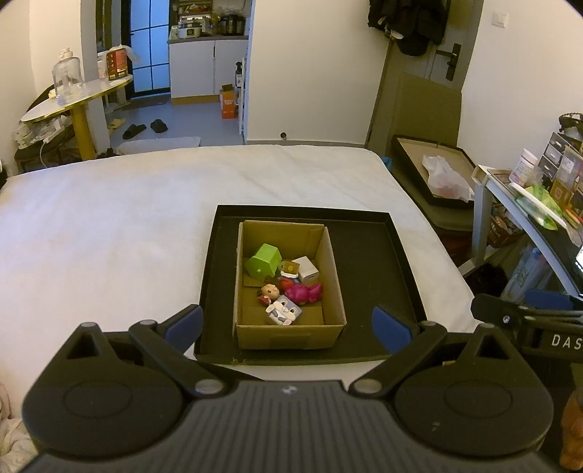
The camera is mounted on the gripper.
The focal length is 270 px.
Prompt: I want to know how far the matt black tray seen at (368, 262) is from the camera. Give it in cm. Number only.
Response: 56.6

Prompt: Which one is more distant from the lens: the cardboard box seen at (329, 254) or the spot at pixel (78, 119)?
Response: spot at pixel (78, 119)

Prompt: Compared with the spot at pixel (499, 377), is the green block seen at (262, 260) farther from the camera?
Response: Yes

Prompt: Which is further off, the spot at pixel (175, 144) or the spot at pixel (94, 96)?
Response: spot at pixel (175, 144)

